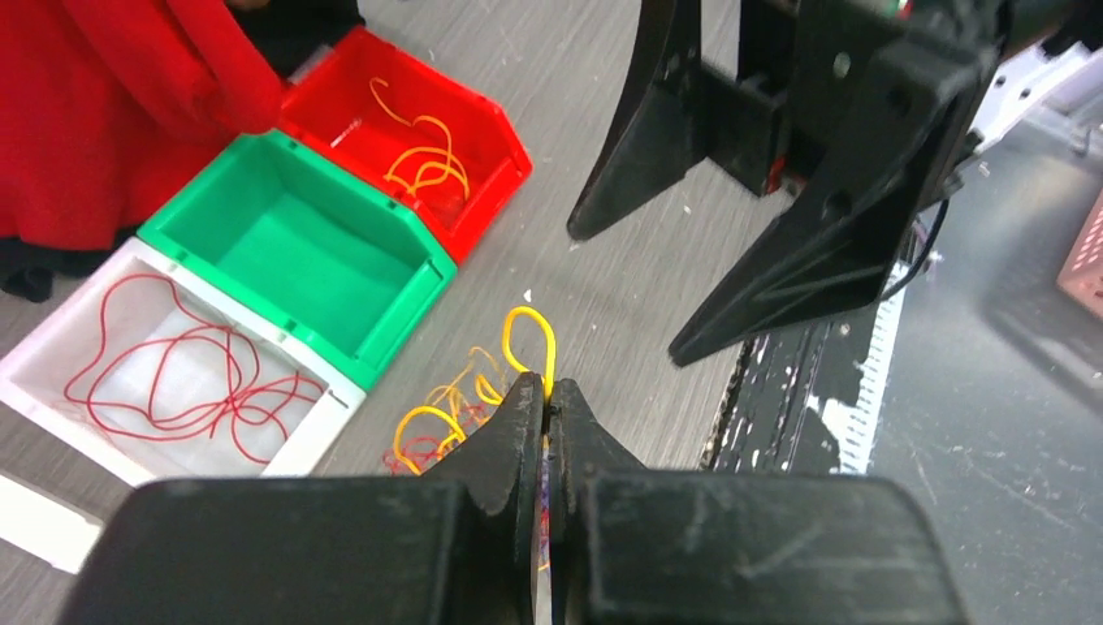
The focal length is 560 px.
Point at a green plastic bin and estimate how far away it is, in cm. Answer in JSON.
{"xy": [311, 248], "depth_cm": 47.1}
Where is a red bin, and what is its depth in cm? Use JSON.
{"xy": [377, 107], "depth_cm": 52.1}
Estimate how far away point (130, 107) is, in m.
0.349
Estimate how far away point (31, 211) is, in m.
0.354
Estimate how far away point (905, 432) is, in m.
0.502
